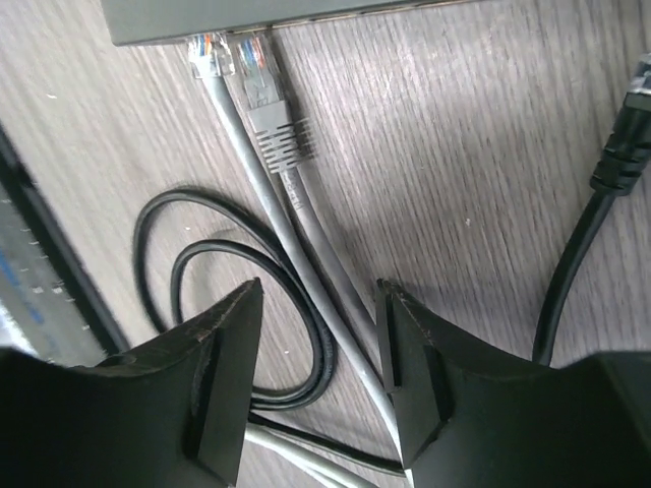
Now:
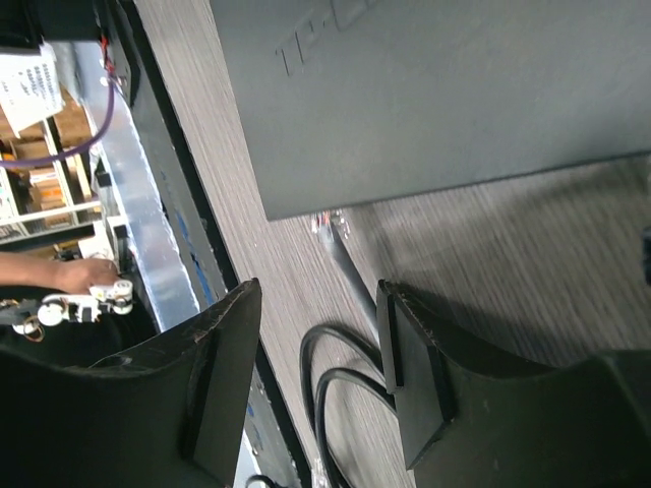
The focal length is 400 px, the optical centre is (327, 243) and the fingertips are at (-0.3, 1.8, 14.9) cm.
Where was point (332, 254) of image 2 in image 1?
[214, 95]
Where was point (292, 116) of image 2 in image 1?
out of view
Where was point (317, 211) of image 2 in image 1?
[205, 33]
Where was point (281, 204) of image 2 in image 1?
[142, 20]
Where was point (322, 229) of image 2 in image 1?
[206, 58]
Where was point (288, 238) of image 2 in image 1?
[116, 85]
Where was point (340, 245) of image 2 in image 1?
[223, 85]
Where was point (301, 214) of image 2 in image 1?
[175, 36]
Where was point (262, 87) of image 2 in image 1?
out of view
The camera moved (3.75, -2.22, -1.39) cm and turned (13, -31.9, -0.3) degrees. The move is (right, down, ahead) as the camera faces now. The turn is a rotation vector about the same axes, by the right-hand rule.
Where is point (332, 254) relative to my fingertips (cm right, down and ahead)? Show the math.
In image 1: (214, 95)
Lens distortion: small
Corrected for the turn = (214, 95) rotated by (-13, 31.9, 0.3) degrees = (444, 194)
Shift in x = 444 - 332 = 112 px
Pixels from centre = 444 - 327 = 117 px
Depth = (focal length · move right - pixels from centre · move ahead) / shift = (400 · 3.75 - 117 · (-1.39)) / 112 = (1500 - (-162.63)) / 112 = 1662.63 / 112 = 14.8 cm
Right of the camera = (x - centre x) · depth / focal length = (332 - 327) · 14.8 / 400 = 0.2 cm
Down from the camera = (y - centre y) · depth / focal length = (254 - 243) · 14.8 / 400 = 0.4 cm
From the fingertips = (right, down, depth) - fingertips = (0.2, 0.4, 14.8) - (-0.3, 1.8, 14.9) = (0.5, -1.4, -0.1) cm
Would closing now pinch that exact spot? maybe
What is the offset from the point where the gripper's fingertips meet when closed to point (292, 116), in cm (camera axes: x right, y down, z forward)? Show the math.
In image 1: out of view, so can't triangulate
Depth by eye ≈ 13.0 cm
Right of the camera = (x - centre x) · depth / focal length = (292 - 327) · 13.0 / 400 = -1.1 cm
Down from the camera = (y - centre y) · depth / focal length = (116 - 243) · 13.0 / 400 = -4.1 cm
From the fingertips = (right, down, depth) - fingertips = (-1.1, -4.1, 13.0) - (-0.3, 1.8, 14.9) = (-0.8, -5.9, -1.9) cm
Would closing now pinch that exact spot? no
